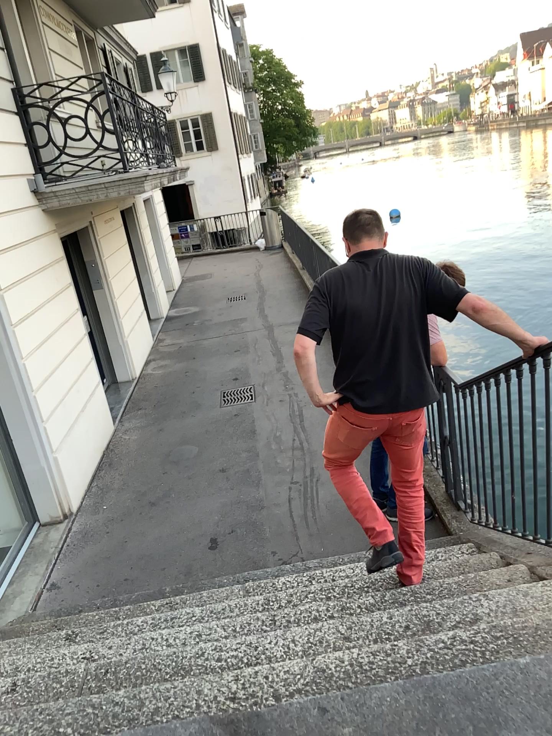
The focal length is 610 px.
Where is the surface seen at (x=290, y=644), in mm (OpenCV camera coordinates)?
(48, 1000, 2211)

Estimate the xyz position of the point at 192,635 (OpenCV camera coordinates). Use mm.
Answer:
(-351, 1122, 2559)

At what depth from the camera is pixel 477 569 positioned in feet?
9.20

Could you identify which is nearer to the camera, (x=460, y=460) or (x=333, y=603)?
(x=333, y=603)

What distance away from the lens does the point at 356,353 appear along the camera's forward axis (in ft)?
8.22

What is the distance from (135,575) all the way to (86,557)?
0.55 meters

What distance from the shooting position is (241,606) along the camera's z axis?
9.59 feet

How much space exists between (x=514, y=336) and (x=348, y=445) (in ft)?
2.79

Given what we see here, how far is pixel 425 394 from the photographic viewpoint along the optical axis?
258cm

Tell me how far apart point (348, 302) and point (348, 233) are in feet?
1.09

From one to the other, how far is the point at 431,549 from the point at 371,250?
1755mm

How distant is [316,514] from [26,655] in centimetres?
240

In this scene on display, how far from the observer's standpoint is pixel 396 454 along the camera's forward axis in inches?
107

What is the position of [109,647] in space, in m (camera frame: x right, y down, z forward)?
(-0.70, 1.17, 2.57)

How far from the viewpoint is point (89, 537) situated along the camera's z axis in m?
4.78

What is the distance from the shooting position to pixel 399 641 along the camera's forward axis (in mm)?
2016

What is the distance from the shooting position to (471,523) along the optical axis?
3.56 metres

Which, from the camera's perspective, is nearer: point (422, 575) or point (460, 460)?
point (422, 575)

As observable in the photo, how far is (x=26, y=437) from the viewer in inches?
188

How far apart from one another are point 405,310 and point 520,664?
1.30 m
